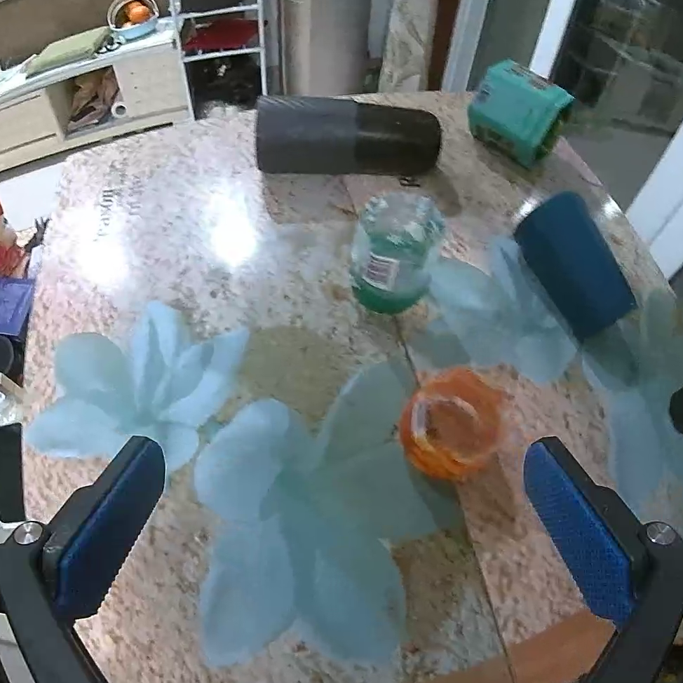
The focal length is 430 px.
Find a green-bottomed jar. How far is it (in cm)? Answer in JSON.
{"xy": [393, 252], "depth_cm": 28.5}
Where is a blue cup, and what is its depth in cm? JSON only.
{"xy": [574, 266], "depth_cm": 32.3}
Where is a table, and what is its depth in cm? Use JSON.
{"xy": [192, 217], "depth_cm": 39.0}
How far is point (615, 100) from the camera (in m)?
1.704
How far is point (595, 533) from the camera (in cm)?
7.0
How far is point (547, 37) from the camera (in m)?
0.864
